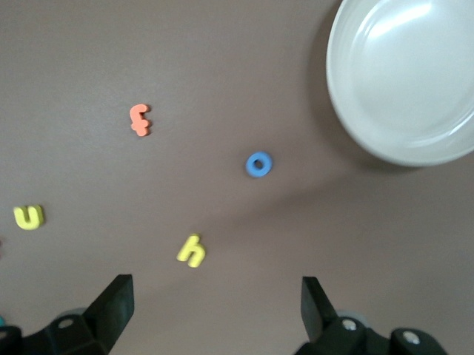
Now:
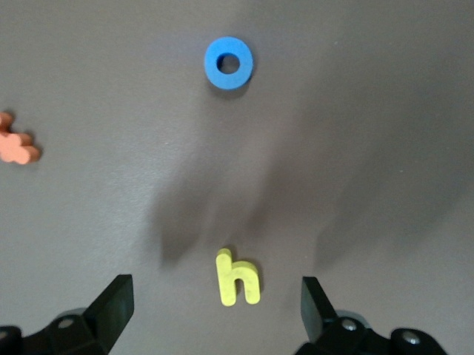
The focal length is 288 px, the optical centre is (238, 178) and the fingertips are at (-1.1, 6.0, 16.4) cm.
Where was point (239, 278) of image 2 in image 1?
[194, 251]
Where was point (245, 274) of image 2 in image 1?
[198, 251]
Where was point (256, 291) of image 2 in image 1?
[198, 261]
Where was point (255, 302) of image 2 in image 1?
[194, 266]
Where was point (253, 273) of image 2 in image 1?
[202, 252]
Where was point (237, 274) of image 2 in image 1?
[194, 249]
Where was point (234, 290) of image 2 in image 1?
[187, 255]
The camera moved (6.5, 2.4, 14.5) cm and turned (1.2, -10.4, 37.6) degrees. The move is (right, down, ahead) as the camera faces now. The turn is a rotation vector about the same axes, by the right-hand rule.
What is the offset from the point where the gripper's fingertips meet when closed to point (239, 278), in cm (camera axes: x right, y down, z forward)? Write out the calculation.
Match in image 1: (194, 251)
Lens distortion: small
Corrected for the turn = (194, 251) rotated by (-1.2, 10.4, -37.6) degrees = (299, 253)
Disparity in x = 299 − 239 = 60 px
Pixels from centre = 299 − 238 = 61 px
Depth = (focal length × move right − pixels from centre × move ahead) ÷ disparity = (288 × 6.5 − 61 × 14.5) ÷ 60 = (1872 − 884.5) ÷ 60 = 987.5 ÷ 60 = 16.5 cm
Right of the camera = (x − centre x) × depth ÷ focal length = (239 − 238) × 16.5 ÷ 288 = 0.1 cm
Down from the camera = (y − centre y) × depth ÷ focal length = (278 − 178) × 16.5 ÷ 288 = 5.7 cm
Offset = (right, down, depth) − fingertips = (0.1, 5.7, 16.5) − (-1.1, 6.0, 16.4) = (1.2, -0.3, 0.1) cm
Would the fingertips close on that exact spot? yes
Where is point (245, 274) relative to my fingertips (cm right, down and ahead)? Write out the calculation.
Match in image 1: (198, 251)
Lens distortion: small
Corrected for the turn = (198, 251) rotated by (-1.2, 10.4, -37.6) degrees = (302, 250)
Disparity in x = 302 − 245 = 57 px
Pixels from centre = 302 − 238 = 64 px
Depth = (focal length × move right − pixels from centre × move ahead) ÷ disparity = (288 × 6.5 − 64 × 14.5) ÷ 57 = (1872 − 928) ÷ 57 = 944 ÷ 57 = 16.6 cm
Right of the camera = (x − centre x) × depth ÷ focal length = (245 − 238) × 16.6 ÷ 288 = 0.4 cm
Down from the camera = (y − centre y) × depth ÷ focal length = (274 − 178) × 16.6 ÷ 288 = 5.5 cm
Offset = (right, down, depth) − fingertips = (0.4, 5.5, 16.6) − (-1.1, 6.0, 16.4) = (1.5, -0.5, 0.2) cm
Would the fingertips close on that exact spot? yes
